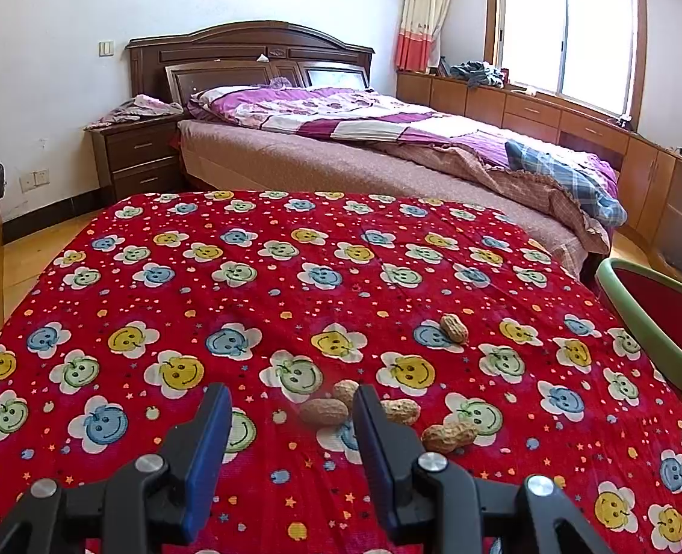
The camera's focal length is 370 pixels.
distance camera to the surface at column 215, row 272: 31.0 centimeters
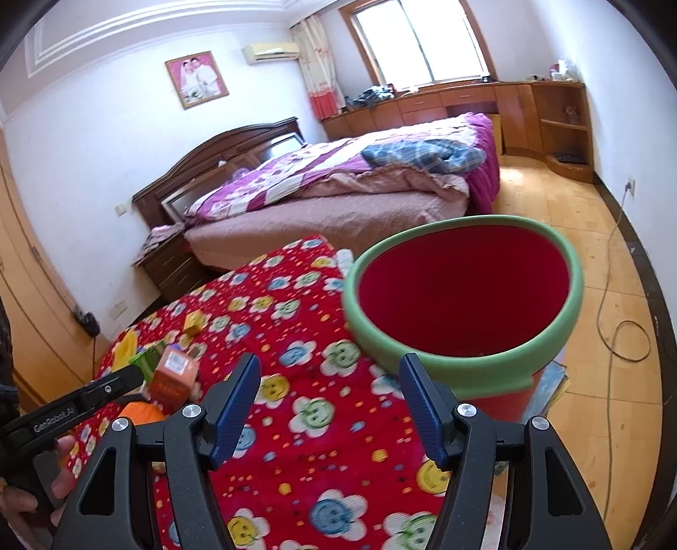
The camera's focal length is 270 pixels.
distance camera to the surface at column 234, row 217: 150.3 centimeters
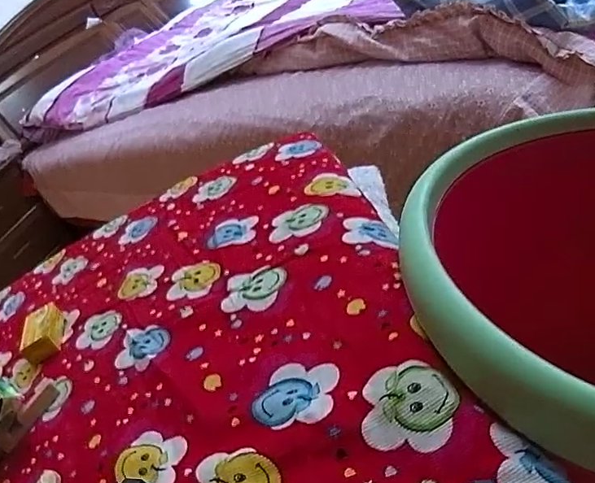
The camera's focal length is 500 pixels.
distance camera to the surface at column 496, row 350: 14.7 centimeters
